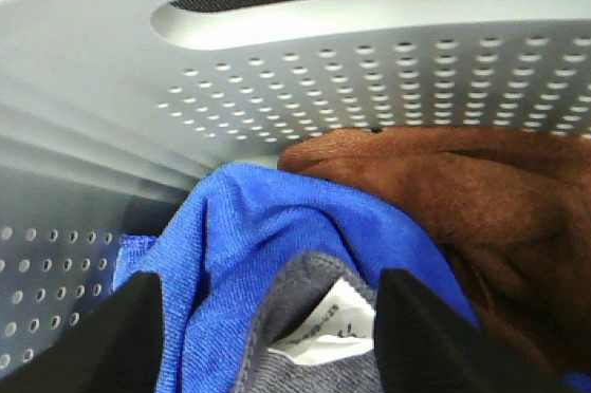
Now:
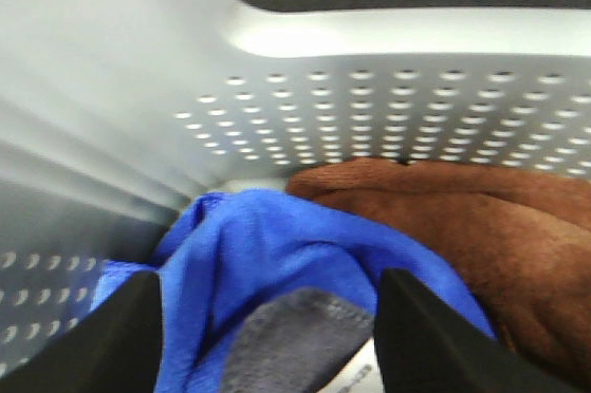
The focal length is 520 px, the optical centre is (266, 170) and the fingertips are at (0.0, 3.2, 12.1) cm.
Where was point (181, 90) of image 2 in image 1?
[151, 84]
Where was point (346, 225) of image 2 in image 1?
[315, 190]
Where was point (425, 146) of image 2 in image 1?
[386, 113]
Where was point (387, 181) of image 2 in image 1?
[360, 148]
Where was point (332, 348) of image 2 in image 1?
[305, 293]
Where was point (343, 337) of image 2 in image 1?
[315, 282]
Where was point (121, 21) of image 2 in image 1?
[81, 34]
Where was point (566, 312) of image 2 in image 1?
[533, 255]
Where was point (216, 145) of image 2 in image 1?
[204, 129]
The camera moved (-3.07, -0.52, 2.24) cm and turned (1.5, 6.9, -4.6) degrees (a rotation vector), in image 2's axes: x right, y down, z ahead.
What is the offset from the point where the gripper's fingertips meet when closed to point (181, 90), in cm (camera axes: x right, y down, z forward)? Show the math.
In image 1: (151, 84)
Lens distortion: small
With the camera's turn undone = (151, 84) rotated by (-1.5, -6.9, 4.6) degrees = (91, 83)
Disparity in x = 91 - 181 = -90 px
Pixels from centre = 91 - 266 = -175 px
Depth = (focal length · move right - pixels from centre · move ahead) / disparity = (520 · (-3.07) - (-175) · 2.24) / (-90) = (-1596.4 - (-392)) / (-90) = -1204.4 / (-90) = 13.4 cm
Right of the camera = (x - centre x) · depth / focal length = (181 - 266) · 13.4 / 520 = -2.2 cm
Down from the camera = (y - centre y) · depth / focal length = (90 - 170) · 13.4 / 520 = -2.1 cm
From the fingertips = (right, down, depth) - fingertips = (-2.2, -2.1, 13.4) - (0.0, 3.2, 12.1) = (-2.2, -5.3, 1.3) cm
Is that point where the fingertips would close? no
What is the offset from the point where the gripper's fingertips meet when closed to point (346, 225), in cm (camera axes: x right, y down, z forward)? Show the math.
In image 1: (315, 190)
Lens distortion: small
With the camera's turn undone = (315, 190) rotated by (-1.5, -6.9, 4.6) degrees = (250, 205)
Disparity in x = 250 - 346 = -96 px
Pixels from centre = 250 - 266 = -16 px
Depth = (focal length · move right - pixels from centre · move ahead) / disparity = (520 · (-3.07) - (-16) · 2.24) / (-96) = (-1596.4 - (-35.84)) / (-96) = -1560.56 / (-96) = 16.3 cm
Right of the camera = (x - centre x) · depth / focal length = (346 - 266) · 16.3 / 520 = 2.5 cm
Down from the camera = (y - centre y) · depth / focal length = (225 - 170) · 16.3 / 520 = 1.7 cm
From the fingertips = (right, down, depth) - fingertips = (2.5, 1.7, 16.3) - (0.0, 3.2, 12.1) = (2.5, -1.5, 4.2) cm
Is that point where the fingertips would close? no
